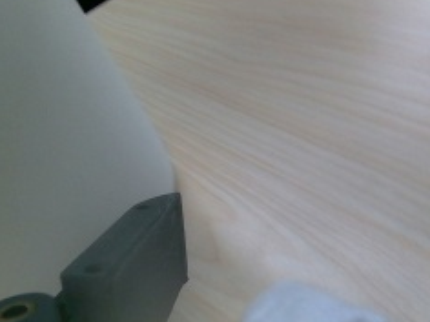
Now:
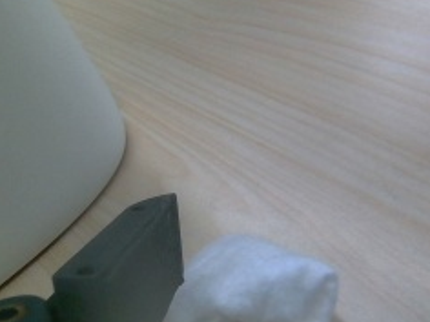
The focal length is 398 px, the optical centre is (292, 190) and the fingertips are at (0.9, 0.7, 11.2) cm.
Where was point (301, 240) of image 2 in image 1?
[348, 284]
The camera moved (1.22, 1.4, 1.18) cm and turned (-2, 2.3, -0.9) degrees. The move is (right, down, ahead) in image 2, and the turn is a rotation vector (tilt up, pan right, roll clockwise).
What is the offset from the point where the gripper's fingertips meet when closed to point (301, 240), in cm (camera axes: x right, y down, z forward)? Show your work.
Same point in image 1: (348, 284)
Lens distortion: small
With the camera's turn undone = (348, 284) rotated by (2, -2.3, 0.9) degrees = (330, 270)
Parallax in y = 270 - 240 = 30 px
Pixels from centre = 270 - 190 = 80 px
Depth = (focal length * move down - pixels from centre * move ahead) / parallax = (398 * 1.4 - 80 * 1.18) / 30 = (557.2 - 94.4) / 30 = 462.8 / 30 = 15.4 cm
Right of the camera = (x - centre x) * depth / focal length = (301 - 292) * 15.4 / 398 = 0.3 cm
Down from the camera = (y - centre y) * depth / focal length = (240 - 190) * 15.4 / 398 = 1.9 cm
Offset = (right, down, depth) - fingertips = (0.3, 1.9, 15.4) - (0.9, 0.7, 11.2) = (-0.6, 1.2, 4.2) cm
Between the fingers? no
